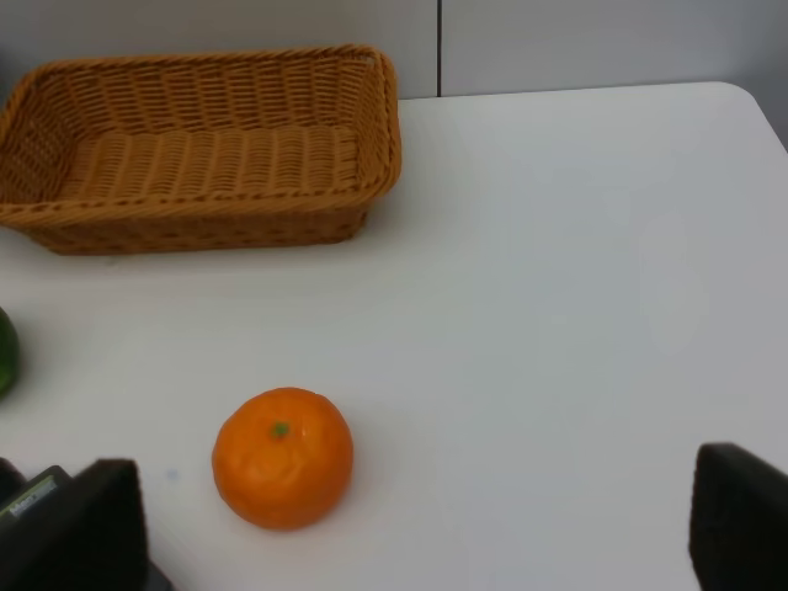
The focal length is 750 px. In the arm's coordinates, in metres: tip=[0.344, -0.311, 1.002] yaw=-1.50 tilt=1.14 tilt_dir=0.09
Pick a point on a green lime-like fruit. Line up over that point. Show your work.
Green lime-like fruit: at (9, 344)
Where the gripper would land: below the picture
Error right in the picture ≈ -0.237 m
Error up in the picture ≈ 0.233 m
Picture right, in the arm's axes = (cos(yaw), sin(yaw)) = (cos(-1.50), sin(-1.50)) = (0.071, -0.997)
Picture up, in the arm's axes = (-sin(yaw), cos(yaw)) = (0.997, 0.071)
Move = error right × picture right + error up × picture up = -0.237 × (0.071, -0.997) + 0.233 × (0.997, 0.071) = (0.215, 0.253) m
Target = tip + move = (0.344, -0.311) + (0.215, 0.253) = (0.559, -0.058) m
Length of the move = √(0.215² + 0.253²) = 0.332 m
Lined up already (within 0.02 m)? 0.332 ≥ 0.02, so no
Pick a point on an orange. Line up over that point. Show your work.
Orange: at (283, 452)
Where the gripper would land: below the picture
Error right in the picture ≈ -0.060 m
Error up in the picture ≈ 0.138 m
Picture right, in the arm's axes = (cos(yaw), sin(yaw)) = (cos(-1.50), sin(-1.50)) = (0.071, -0.997)
Picture up, in the arm's axes = (-sin(yaw), cos(yaw)) = (0.997, 0.071)
Move = error right × picture right + error up × picture up = -0.060 × (0.071, -0.997) + 0.138 × (0.997, 0.071) = (0.133, 0.070) m
Target = tip + move = (0.344, -0.311) + (0.133, 0.070) = (0.477, -0.241) m
Length of the move = √(0.133² + 0.070²) = 0.150 m
Lined up already (within 0.02 m)? 0.150 ≥ 0.02, so no
